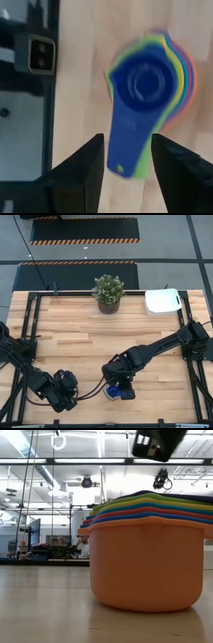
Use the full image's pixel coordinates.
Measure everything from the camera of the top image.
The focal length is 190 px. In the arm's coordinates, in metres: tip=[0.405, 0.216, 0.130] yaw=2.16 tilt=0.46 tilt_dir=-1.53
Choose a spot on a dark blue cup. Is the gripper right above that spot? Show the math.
Dark blue cup: pixel (138, 94)
Where the gripper would land: (152, 120)
Error right in the picture ~ -0.014 m
Error up in the picture ~ 0.022 m
Picture right, in the arm's axes = (cos(yaw), sin(yaw)) = (cos(2.16), sin(2.16)) = (-0.556, 0.831)
Picture up, in the arm's axes = (-sin(yaw), cos(yaw)) = (-0.831, -0.556)
Move = error right * picture right + error up * picture up = -0.014 * (-0.556, 0.831) + 0.022 * (-0.831, -0.556) = (-0.010, -0.024) m
New position = tip + move = (0.405, 0.216) + (-0.010, -0.024) = (0.395, 0.192) m
Distance to move = sqrt((-0.010)**2 + (-0.024)**2) = 0.026 m
Lined up (within 0.02 m)? 0.026 >= 0.02, so no
